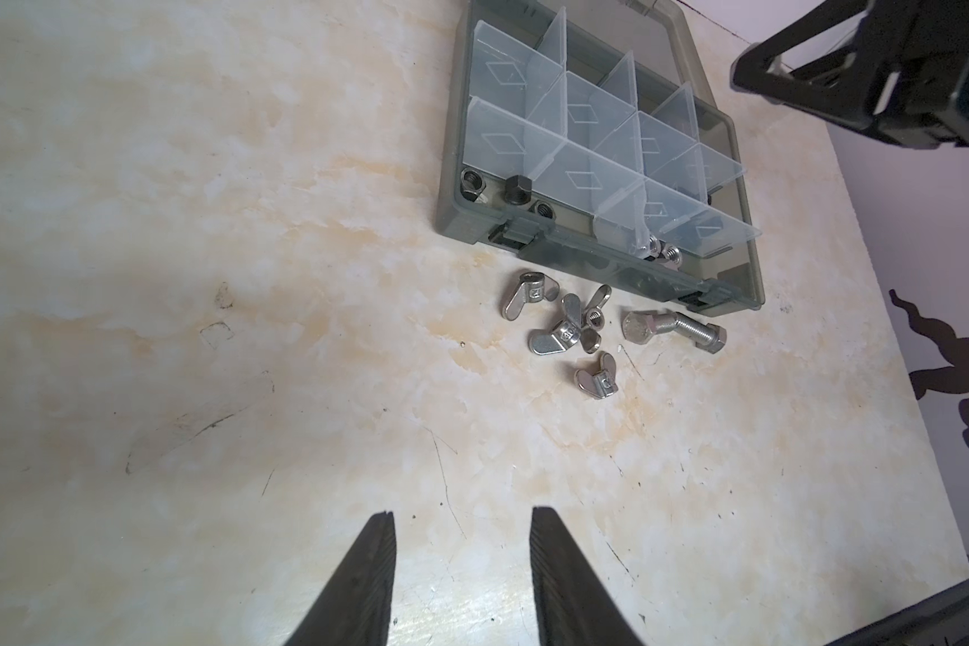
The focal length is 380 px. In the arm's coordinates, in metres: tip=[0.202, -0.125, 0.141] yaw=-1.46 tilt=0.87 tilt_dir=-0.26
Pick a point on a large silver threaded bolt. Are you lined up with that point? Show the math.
Large silver threaded bolt: at (642, 325)
Going straight down, the gripper lands at: (366, 495)
Error right in the image ≈ 0.209 m
Error up in the image ≈ 0.113 m
Image right, in the arm's axes = (cos(yaw), sin(yaw)) = (cos(-1.46), sin(-1.46)) = (0.111, -0.994)
Image up, in the arm's axes = (-sin(yaw), cos(yaw)) = (0.994, 0.111)
Move = error right × image right + error up × image up = 0.209 × (0.111, -0.994) + 0.113 × (0.994, 0.111) = (0.136, -0.195) m
New position = tip + move = (0.202, -0.125) + (0.136, -0.195) = (0.338, -0.320) m
Distance to move = √(0.136² + (-0.195)²) = 0.238 m
Lined up (within 0.02 m)? 0.238 ≥ 0.02, so no
